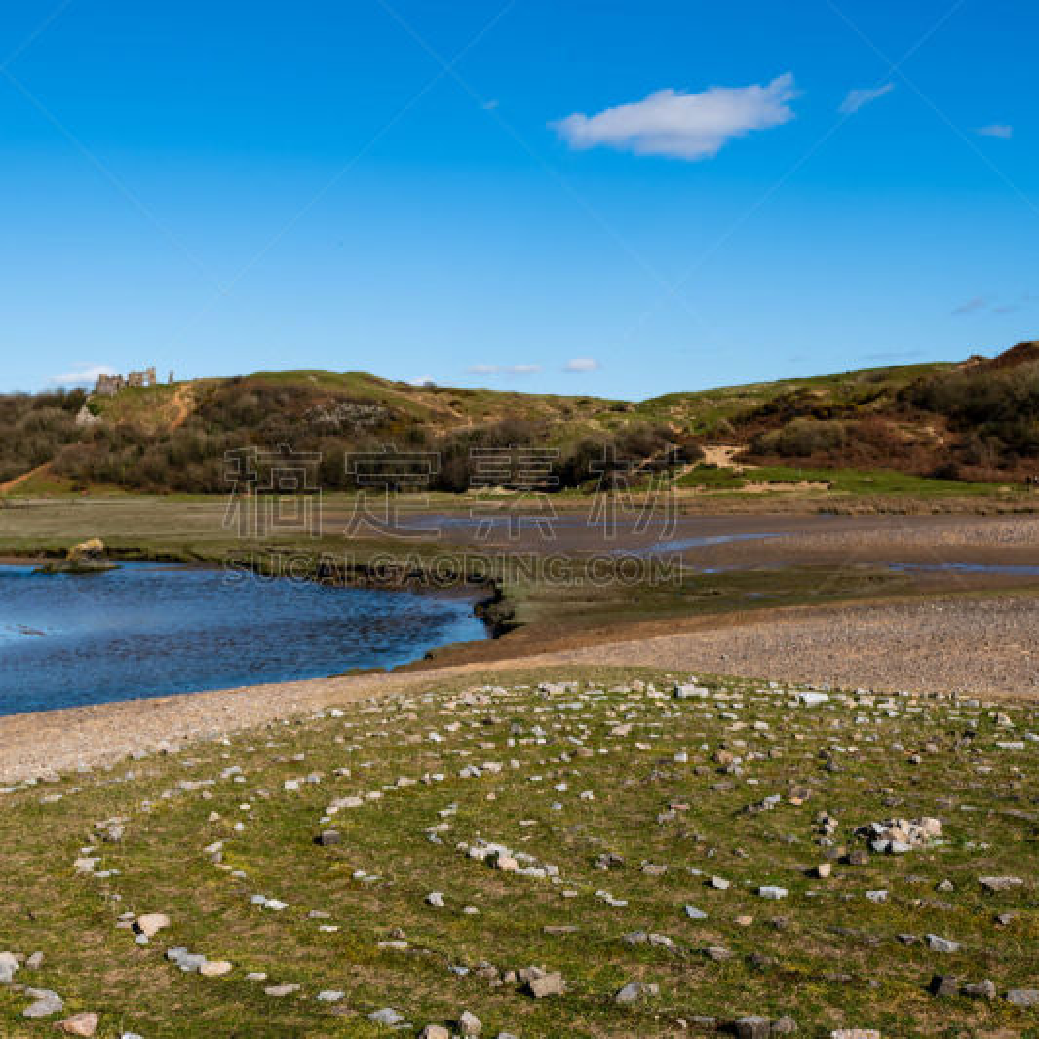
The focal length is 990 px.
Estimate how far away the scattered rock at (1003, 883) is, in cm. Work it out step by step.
Endpoints: (978, 883), (1023, 883)
Real span ≈ 32.8 cm
Apparent span = 1023 - 978 = 45 px
Distance = focal length · real span / apparent span = 990 · 32.8 / 45 = 721.6 cm
